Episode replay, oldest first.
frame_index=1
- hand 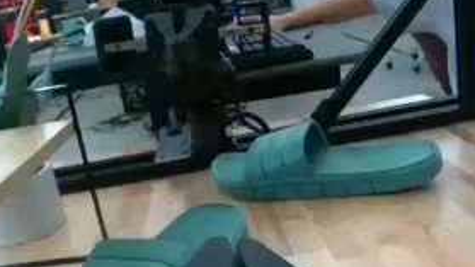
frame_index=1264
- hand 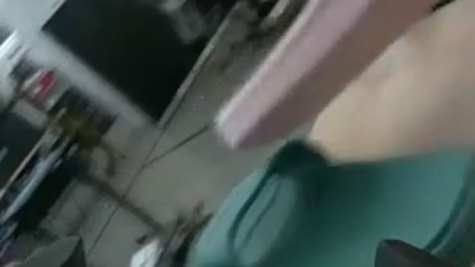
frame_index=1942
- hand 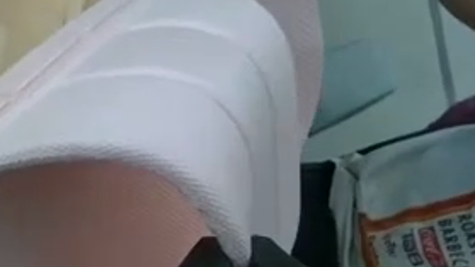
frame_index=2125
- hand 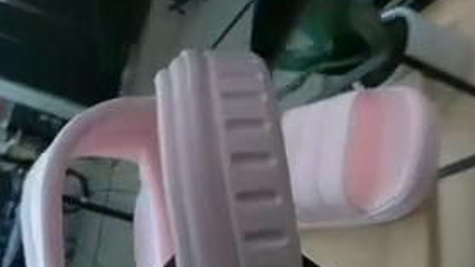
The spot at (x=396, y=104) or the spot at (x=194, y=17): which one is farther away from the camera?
The spot at (x=194, y=17).

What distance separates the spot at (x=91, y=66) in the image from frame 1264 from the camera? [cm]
467.8 centimetres.

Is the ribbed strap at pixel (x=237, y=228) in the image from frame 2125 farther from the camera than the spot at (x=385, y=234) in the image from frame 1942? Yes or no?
No.

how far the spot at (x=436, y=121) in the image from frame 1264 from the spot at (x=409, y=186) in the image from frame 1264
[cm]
9.3 centimetres.

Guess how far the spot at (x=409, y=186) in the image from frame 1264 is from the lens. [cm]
30.9 centimetres.

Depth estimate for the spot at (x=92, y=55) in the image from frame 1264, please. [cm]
466.4 centimetres.

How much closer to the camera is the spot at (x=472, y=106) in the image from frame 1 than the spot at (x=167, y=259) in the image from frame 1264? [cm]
238.6 centimetres.

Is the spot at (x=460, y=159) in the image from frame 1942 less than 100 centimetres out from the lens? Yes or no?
Yes.

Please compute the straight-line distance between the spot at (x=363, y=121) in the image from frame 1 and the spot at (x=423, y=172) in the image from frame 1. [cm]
22.2 centimetres.

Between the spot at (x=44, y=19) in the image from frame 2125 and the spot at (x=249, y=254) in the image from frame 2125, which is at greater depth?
The spot at (x=44, y=19) in the image from frame 2125.

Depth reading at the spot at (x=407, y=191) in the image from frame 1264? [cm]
30.6 centimetres.

